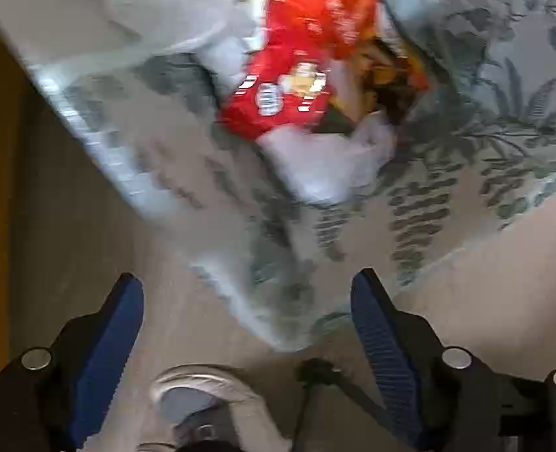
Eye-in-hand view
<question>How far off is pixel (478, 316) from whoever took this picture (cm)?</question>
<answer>Approximately 43.9cm.</answer>
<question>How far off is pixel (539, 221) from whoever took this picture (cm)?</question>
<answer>Approximately 39.9cm.</answer>
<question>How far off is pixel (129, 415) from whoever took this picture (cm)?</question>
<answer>Approximately 41.5cm.</answer>
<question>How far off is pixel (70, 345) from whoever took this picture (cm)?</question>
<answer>Approximately 8.2cm.</answer>
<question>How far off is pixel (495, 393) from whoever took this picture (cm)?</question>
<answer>Approximately 6.6cm.</answer>
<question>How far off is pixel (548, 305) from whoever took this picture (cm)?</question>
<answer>Approximately 44.5cm.</answer>
